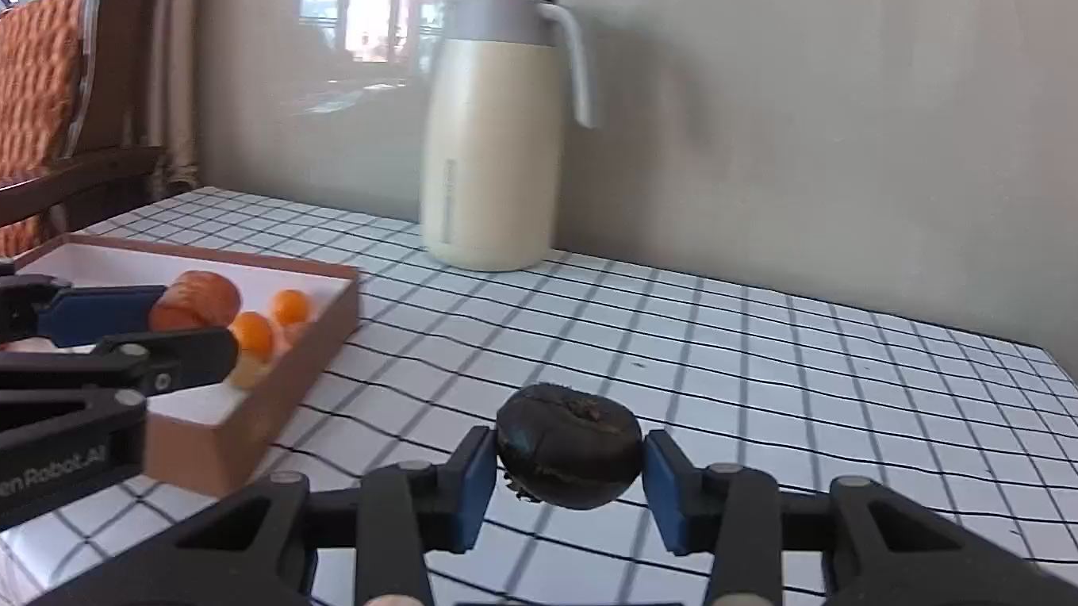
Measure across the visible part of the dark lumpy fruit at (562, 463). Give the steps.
True span ≈ 2.8 cm
Endpoints: (552, 502), (582, 393)
Span in the image = √((582 - 552)² + (502 - 393)²) = 113 px
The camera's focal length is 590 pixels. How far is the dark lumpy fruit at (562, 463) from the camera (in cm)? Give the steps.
Distance from the camera = focal length × true span / span in the image = 590 × 2.8 / 113 = 14.6 cm
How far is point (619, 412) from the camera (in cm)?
14.6
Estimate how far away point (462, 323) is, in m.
0.46
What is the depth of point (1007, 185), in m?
0.52
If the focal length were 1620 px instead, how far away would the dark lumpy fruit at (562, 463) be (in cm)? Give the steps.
Distance from the camera = focal length × true span / span in the image = 1620 × 2.8 / 113 = 40.1 cm
